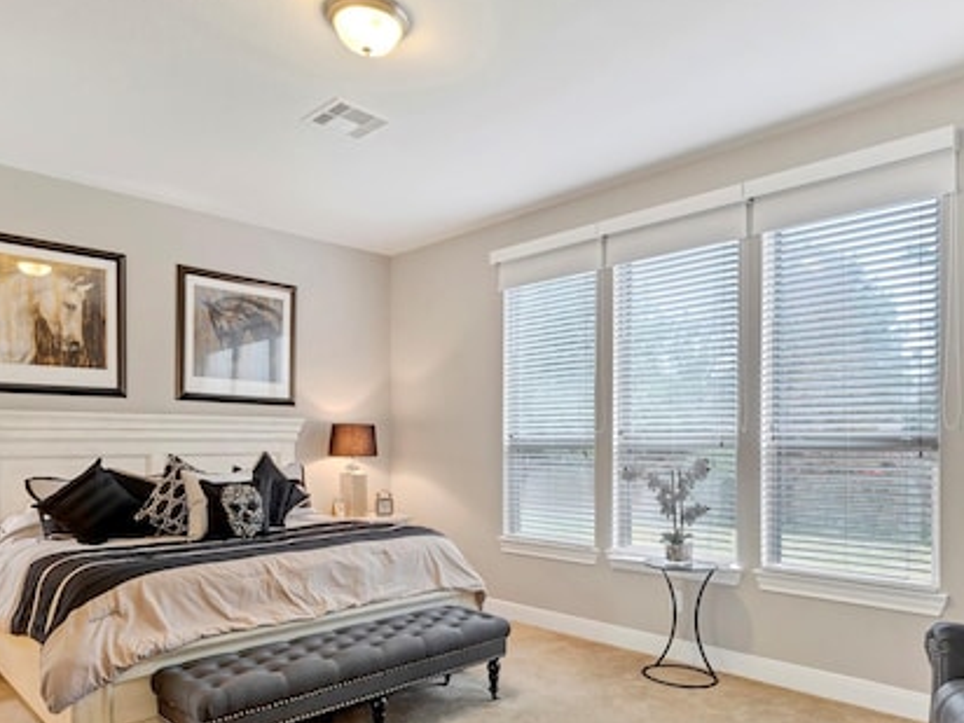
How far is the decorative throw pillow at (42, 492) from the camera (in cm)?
387.9
